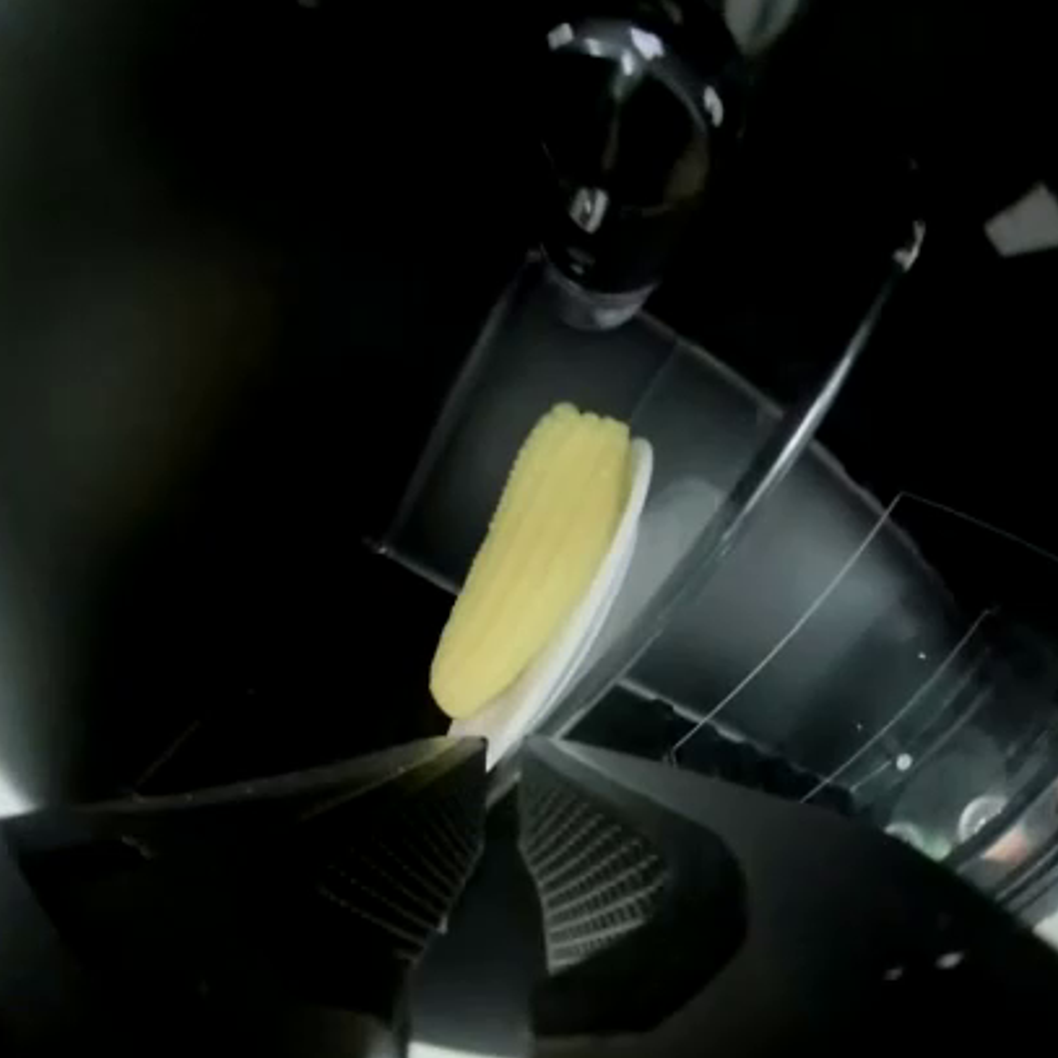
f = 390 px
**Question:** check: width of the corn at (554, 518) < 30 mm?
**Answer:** nope

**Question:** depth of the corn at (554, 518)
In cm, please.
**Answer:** 13.5

